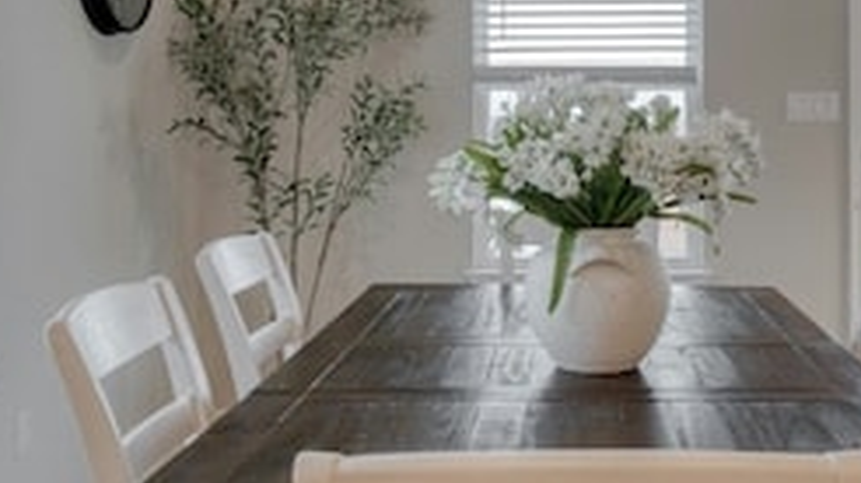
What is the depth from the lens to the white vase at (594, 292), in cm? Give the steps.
Edges: (598, 229), (598, 376)
Actual span across the view ≈ 22.2 cm
Span in the image = 376 - 229 = 147 px
Focal length ≈ 1180 px
Distance from the camera = focal length * actual span / span in the image = 1180 * 22.2 / 147 = 178.2 cm
